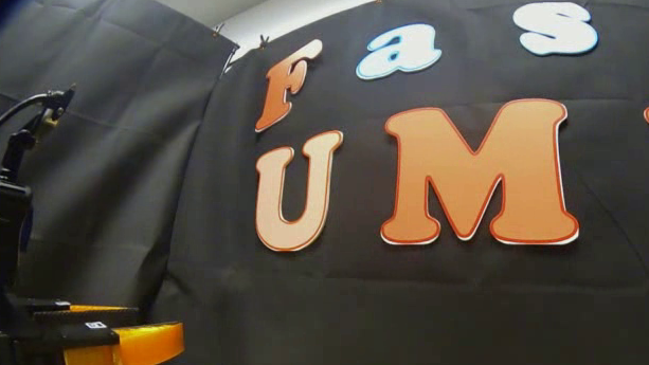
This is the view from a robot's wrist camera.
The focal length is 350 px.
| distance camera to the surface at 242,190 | 39.9 inches |
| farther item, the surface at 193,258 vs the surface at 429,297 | The surface at 193,258 |
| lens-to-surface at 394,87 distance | 30.6 inches |
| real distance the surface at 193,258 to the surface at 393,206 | 26.9 inches |
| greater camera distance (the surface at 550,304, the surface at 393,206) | The surface at 393,206 |
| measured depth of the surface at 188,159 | 47.6 inches |
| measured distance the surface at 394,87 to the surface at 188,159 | 31.6 inches |
